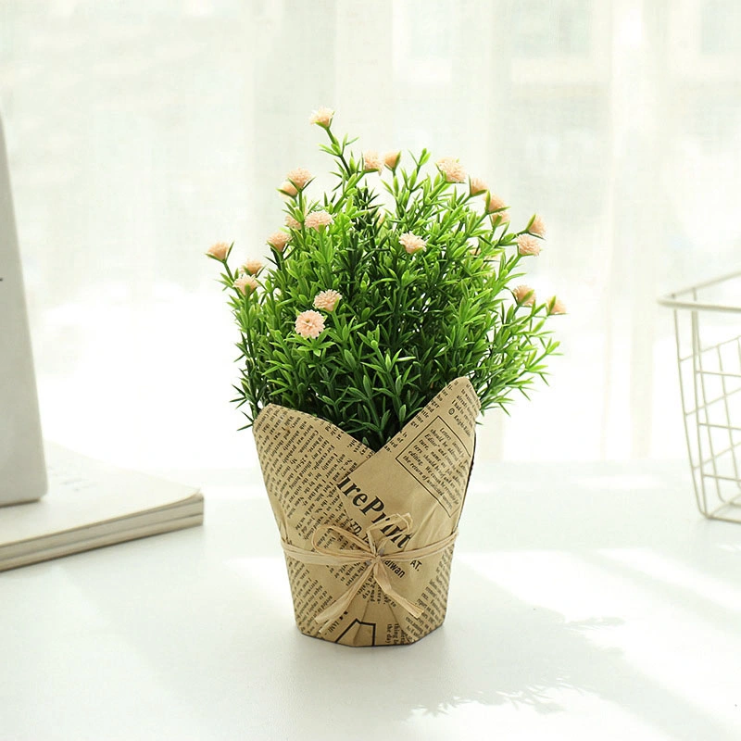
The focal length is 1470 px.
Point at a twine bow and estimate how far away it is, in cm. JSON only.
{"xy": [366, 558], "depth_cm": 59.8}
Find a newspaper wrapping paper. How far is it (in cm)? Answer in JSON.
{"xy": [366, 501], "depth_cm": 59.2}
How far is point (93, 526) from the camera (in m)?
0.74
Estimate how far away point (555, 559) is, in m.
0.72
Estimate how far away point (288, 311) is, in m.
0.61
